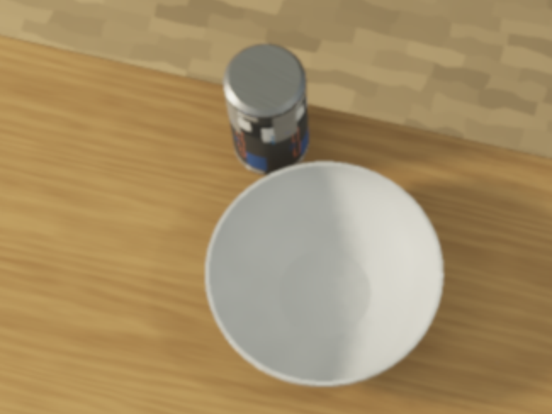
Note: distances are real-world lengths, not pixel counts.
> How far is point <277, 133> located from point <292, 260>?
~0.115 meters.
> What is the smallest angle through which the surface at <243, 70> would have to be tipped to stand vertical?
~90 deg.
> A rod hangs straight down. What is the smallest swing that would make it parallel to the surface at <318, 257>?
~88 deg.
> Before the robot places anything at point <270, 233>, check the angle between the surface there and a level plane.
~32 deg.
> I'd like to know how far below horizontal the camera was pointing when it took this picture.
~67 deg.
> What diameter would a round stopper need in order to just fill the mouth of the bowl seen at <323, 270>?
~0.186 meters.
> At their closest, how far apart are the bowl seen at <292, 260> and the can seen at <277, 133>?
~0.019 meters.
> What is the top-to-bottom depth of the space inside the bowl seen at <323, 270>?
~0.054 meters.
